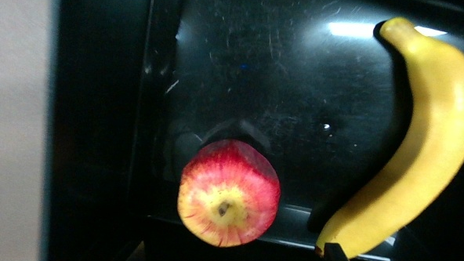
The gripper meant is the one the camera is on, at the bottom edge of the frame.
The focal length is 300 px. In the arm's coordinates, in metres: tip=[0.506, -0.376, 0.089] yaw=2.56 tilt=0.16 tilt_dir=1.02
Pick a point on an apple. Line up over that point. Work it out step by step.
Apple: at (229, 196)
Going straight down, the gripper lands at: (236, 231)
Offset right in the picture ≈ -0.005 m
Offset up in the picture ≈ 0.023 m
Picture right, in the arm's axes = (cos(yaw), sin(yaw)) = (cos(2.56), sin(2.56)) = (-0.836, 0.549)
Picture up, in the arm's axes = (-sin(yaw), cos(yaw)) = (-0.549, -0.836)
Move = offset right × picture right + offset up × picture up = -0.005 × (-0.836, 0.549) + 0.023 × (-0.549, -0.836) = (-0.008, -0.022) m
New position = tip + move = (0.506, -0.376) + (-0.008, -0.022) = (0.498, -0.398) m
Distance to move = √((-0.008)² + (-0.022)²) = 0.023 m
Lined up already (within 0.02 m)? 0.023 ≥ 0.02, so no
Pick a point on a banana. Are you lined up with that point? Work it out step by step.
Banana: at (433, 152)
Going straight down, the gripper lands at: (236, 231)
Offset right in the picture ≈ 0.134 m
Offset up in the picture ≈ 0.042 m
Picture right, in the arm's axes = (cos(yaw), sin(yaw)) = (cos(2.56), sin(2.56)) = (-0.836, 0.549)
Picture up, in the arm's axes = (-sin(yaw), cos(yaw)) = (-0.549, -0.836)
Move = offset right × picture right + offset up × picture up = 0.134 × (-0.836, 0.549) + 0.042 × (-0.549, -0.836) = (-0.135, 0.038) m
New position = tip + move = (0.506, -0.376) + (-0.135, 0.038) = (0.371, -0.338) m
Distance to move = √((-0.135)² + 0.038²) = 0.140 m
Lined up (within 0.02 m)? 0.140 ≥ 0.02, so no
